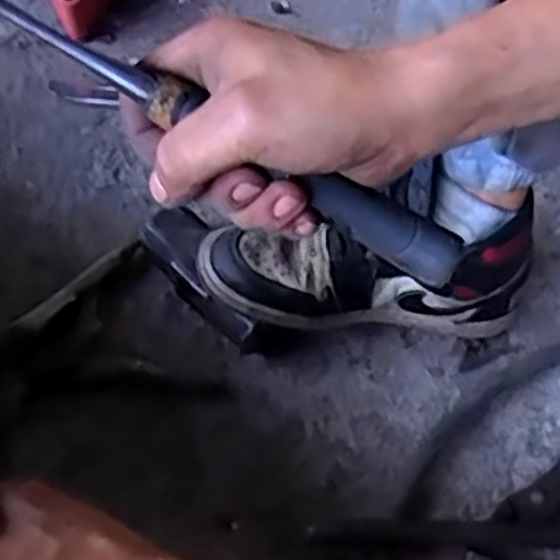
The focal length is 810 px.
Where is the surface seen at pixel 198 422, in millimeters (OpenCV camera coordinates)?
(-64, 117, 654)

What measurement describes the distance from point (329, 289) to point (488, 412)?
176mm

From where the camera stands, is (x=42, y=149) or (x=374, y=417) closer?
(x=374, y=417)

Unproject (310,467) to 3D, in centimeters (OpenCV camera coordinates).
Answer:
(2.5, 14.9, 63.2)

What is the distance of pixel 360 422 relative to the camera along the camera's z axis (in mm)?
651

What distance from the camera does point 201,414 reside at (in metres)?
0.658

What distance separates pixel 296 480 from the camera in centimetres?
62.7

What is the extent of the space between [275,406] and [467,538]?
0.184 meters

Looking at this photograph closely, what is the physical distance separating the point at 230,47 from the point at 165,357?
0.397 m

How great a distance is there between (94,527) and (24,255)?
476 mm

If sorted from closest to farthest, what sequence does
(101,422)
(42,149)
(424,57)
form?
(424,57), (101,422), (42,149)

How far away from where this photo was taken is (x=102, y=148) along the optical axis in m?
0.781

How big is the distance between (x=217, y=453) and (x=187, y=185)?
14.11 inches

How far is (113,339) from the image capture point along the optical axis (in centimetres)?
68.5

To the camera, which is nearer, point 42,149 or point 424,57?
point 424,57

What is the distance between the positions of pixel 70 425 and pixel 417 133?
1.375 ft

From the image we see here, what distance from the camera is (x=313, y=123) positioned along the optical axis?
307mm

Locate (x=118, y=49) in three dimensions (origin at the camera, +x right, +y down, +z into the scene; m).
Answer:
(-0.160, -0.230, 0.847)

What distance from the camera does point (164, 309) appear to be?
0.715m

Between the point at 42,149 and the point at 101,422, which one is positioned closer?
the point at 101,422

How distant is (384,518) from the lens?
593 mm

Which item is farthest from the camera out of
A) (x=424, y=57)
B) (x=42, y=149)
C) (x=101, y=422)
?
(x=42, y=149)

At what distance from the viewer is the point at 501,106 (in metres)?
0.336
